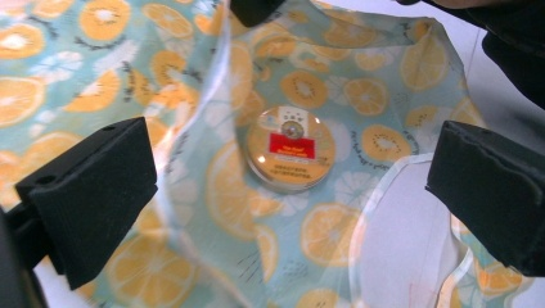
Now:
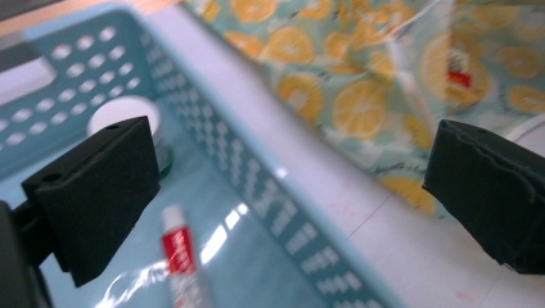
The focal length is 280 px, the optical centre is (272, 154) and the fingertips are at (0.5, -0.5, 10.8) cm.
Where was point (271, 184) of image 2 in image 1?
out of view
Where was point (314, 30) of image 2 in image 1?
[96, 125]
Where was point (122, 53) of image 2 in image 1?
out of view
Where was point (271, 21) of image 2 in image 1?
[38, 117]
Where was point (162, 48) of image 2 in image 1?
out of view
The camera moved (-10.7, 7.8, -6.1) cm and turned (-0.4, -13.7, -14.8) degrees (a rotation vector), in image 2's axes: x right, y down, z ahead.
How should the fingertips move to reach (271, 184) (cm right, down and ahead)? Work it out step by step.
Match in image 1: out of view, so can't triangulate
Depth by eye: about 14.7 cm
Right of the camera = (x - centre x) * depth / focal length = (271 - 272) * 14.7 / 280 = -0.1 cm
Down from the camera = (y - centre y) * depth / focal length = (184 - 154) * 14.7 / 280 = 1.6 cm
Offset = (right, down, depth) - fingertips = (-0.1, 1.6, 14.7) - (0.5, -0.5, 10.8) = (-0.6, 2.1, 3.9) cm
Would closing now pinch that exact spot? no
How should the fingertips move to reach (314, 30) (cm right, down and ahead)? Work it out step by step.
Match in image 1: (96, 125)
Lens distortion: small
Without the rotation = (96, 125) rotated by (0.4, 13.7, 14.8) degrees = (189, 95)
Parallax in x = 189 - 314 = -125 px
Pixels from centre = 189 - 272 = -83 px
Depth = (focal length * move right - pixels from centre * move ahead) / parallax = (280 * (-10.7) - (-83) * (-6.1)) / (-125) = (-2996 - 506.3) / (-125) = -3502.3 / (-125) = 28.0 cm
Right of the camera = (x - centre x) * depth / focal length = (314 - 272) * 28.0 / 280 = 4.2 cm
Down from the camera = (y - centre y) * depth / focal length = (30 - 154) * 28.0 / 280 = -12.4 cm
Offset = (right, down, depth) - fingertips = (4.2, -12.4, 28.0) - (0.5, -0.5, 10.8) = (3.7, -11.9, 17.2) cm
Would closing now pinch that exact spot? no
